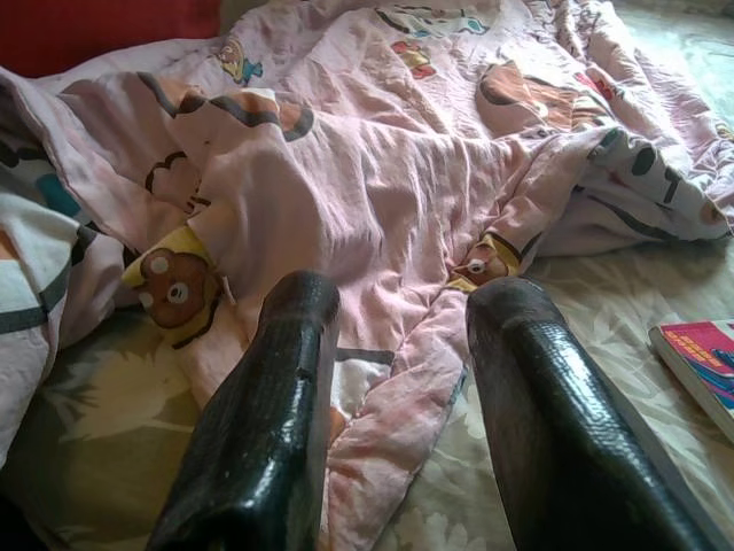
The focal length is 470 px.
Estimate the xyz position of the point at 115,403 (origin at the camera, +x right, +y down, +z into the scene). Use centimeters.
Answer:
(-14.6, 7.6, 26.5)

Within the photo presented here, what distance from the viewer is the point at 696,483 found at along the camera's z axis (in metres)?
0.258

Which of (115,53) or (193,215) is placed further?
(115,53)

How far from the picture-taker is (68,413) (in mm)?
262

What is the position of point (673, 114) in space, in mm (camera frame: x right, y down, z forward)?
(409, -212, 609)

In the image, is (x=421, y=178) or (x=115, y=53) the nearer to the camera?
(x=421, y=178)

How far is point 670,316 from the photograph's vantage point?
357 millimetres

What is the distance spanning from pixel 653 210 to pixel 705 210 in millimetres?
41

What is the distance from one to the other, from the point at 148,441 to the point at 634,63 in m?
0.800

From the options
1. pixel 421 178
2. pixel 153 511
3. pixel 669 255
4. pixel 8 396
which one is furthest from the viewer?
pixel 669 255

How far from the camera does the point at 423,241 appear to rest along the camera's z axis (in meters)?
0.345

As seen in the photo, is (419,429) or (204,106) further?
(204,106)

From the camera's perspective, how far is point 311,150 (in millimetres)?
303

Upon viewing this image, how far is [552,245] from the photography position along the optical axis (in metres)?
0.384

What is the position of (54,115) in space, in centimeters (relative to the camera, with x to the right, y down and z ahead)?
(-19.4, -9.8, 28.4)

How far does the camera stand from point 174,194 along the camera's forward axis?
0.318m

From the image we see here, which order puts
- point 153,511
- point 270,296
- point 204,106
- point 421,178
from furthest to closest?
point 421,178 > point 204,106 > point 153,511 > point 270,296

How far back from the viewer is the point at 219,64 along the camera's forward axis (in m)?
0.526

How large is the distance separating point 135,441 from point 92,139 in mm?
202

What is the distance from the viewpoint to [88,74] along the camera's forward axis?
0.401 meters

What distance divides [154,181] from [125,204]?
0.030m

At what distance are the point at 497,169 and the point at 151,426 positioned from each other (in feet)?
1.030

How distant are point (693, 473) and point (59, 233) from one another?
15.20 inches
